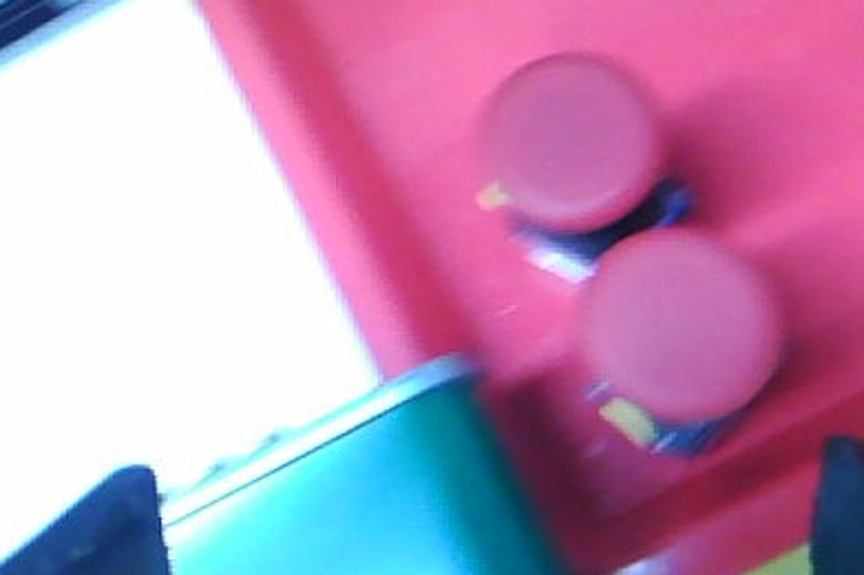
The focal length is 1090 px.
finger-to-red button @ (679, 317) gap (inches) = 4
